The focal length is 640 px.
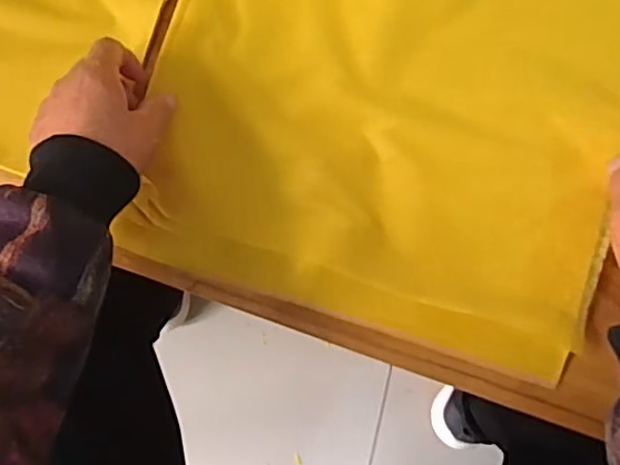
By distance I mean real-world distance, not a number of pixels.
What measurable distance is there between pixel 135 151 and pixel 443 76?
0.219 m

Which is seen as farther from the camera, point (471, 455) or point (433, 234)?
point (471, 455)

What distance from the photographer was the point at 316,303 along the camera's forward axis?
418 millimetres

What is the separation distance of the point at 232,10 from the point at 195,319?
1.678ft

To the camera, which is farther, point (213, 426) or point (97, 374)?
point (213, 426)

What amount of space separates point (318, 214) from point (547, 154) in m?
0.159

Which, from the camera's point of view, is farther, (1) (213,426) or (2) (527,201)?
(1) (213,426)

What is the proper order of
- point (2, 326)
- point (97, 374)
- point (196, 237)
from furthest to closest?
point (97, 374)
point (196, 237)
point (2, 326)

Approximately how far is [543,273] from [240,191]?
0.672ft

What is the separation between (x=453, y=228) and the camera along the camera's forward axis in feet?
1.431

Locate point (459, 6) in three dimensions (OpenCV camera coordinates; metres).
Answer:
(0.103, -0.159, 0.461)

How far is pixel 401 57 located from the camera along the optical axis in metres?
0.452

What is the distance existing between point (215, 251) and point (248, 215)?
0.034 metres

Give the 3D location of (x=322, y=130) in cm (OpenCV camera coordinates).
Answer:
(0.7, -6.9, 43.6)

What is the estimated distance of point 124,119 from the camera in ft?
1.214

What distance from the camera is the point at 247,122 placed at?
433 mm

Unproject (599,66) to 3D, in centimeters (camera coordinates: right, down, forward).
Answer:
(19.6, -11.4, 46.3)

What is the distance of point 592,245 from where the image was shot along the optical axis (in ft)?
1.451

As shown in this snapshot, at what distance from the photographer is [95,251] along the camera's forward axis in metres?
0.337

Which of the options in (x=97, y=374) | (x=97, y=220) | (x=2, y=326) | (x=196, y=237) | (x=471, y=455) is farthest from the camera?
(x=471, y=455)

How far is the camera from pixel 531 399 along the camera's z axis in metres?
0.435

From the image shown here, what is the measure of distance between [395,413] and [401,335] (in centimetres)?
47.6

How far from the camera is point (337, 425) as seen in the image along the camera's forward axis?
2.867ft
